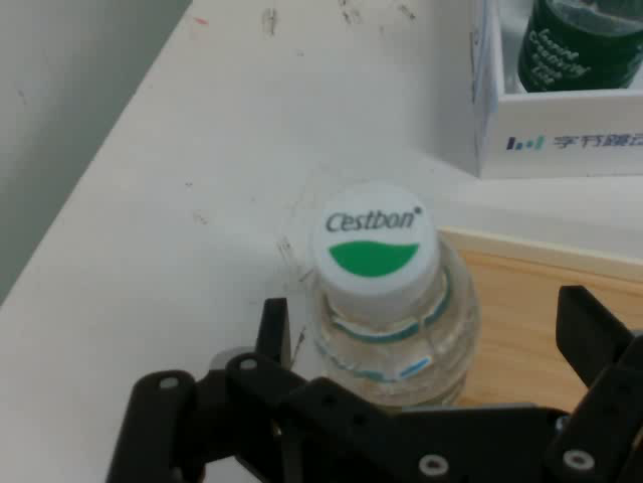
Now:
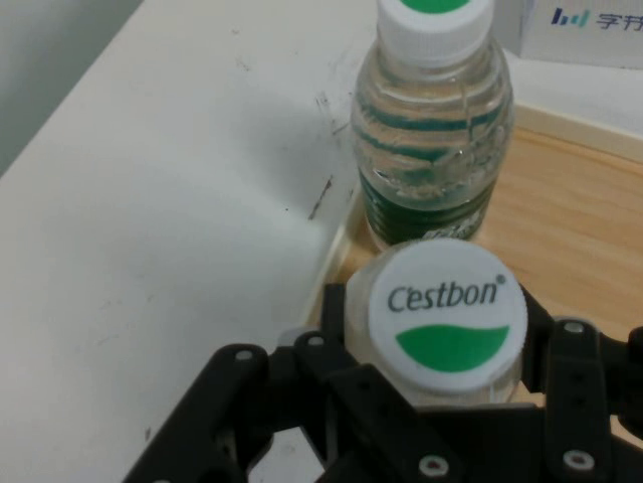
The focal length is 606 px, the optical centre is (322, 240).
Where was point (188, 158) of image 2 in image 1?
[151, 326]
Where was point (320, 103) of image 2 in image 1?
[283, 249]
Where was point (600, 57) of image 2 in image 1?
[562, 171]
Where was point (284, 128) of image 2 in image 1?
[249, 280]
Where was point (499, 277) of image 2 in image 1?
moved
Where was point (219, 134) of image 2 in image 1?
[182, 295]
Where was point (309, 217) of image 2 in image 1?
hidden
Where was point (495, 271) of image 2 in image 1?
moved
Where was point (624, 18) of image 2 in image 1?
[581, 138]
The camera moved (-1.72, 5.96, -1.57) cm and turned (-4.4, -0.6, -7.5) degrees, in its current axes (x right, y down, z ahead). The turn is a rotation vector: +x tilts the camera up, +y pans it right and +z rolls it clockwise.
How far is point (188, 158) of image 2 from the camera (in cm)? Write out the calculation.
Match in image 1: (151, 326)
Lens distortion: small
With the camera's turn undone = (151, 326) rotated by (4.4, 0.6, 7.5) degrees = (152, 257)
Parallax in y = 257 - 158 = 99 px
Pixels from centre = 257 - 240 = 17 px
Depth = (focal length · move down - pixels from centre · move ahead) / parallax = (606 · 5.96 - 17 · (-1.57)) / 99 = (3611.76 - (-26.69)) / 99 = 3638.45 / 99 = 36.8 cm
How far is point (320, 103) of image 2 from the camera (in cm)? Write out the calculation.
Match in image 1: (283, 249)
Lens distortion: small
With the camera's turn undone = (283, 249) rotated by (4.4, 0.6, 7.5) degrees = (291, 198)
Parallax in y = 198 - 103 = 95 px
Pixels from centre = 198 - 240 = -42 px
Depth = (focal length · move down - pixels from centre · move ahead) / parallax = (606 · 5.96 - (-42) · (-1.57)) / 95 = (3611.76 - 65.94) / 95 = 3545.82 / 95 = 37.3 cm
